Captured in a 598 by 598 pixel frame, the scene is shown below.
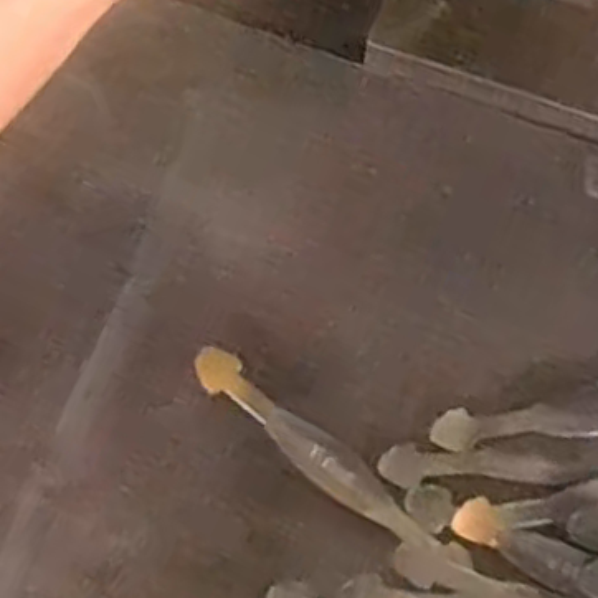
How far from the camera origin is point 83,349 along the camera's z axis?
44.4cm

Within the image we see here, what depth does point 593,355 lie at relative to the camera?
0.442 m

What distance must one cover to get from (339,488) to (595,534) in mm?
108

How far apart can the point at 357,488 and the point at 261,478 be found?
1.59 inches

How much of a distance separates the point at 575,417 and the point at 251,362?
14.3 centimetres

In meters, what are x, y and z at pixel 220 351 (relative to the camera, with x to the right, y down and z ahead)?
(-0.034, 0.022, 0.442)

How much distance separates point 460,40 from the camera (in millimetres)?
451

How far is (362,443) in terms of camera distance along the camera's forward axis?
430mm

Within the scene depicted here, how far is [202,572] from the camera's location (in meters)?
0.412

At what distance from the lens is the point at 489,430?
0.435 m

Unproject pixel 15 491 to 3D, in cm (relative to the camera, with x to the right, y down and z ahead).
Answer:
(-11.9, 8.0, 42.5)

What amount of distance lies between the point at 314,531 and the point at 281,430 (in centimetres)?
4.4

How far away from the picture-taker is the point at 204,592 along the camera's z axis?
409 millimetres

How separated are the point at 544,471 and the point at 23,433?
0.224m

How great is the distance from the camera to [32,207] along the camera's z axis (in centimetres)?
45.6

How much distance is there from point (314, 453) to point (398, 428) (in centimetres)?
3.8

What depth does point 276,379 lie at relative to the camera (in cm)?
43.9

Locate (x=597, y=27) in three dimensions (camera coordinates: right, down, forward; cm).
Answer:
(13.0, -11.9, 42.7)
